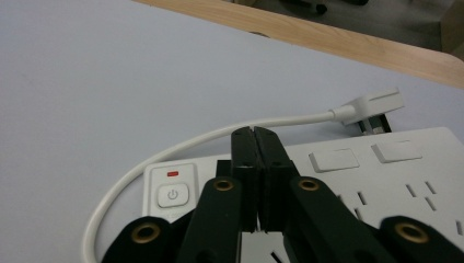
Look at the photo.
Query: If a crop box centered on the power button at x=173, y=193 were slid until it was centered on the power strip, would it slide right or left?
Result: right
Query: For the shortest reach from an image edge to the power strip, should the arm enter from the left or right edge?
Result: right
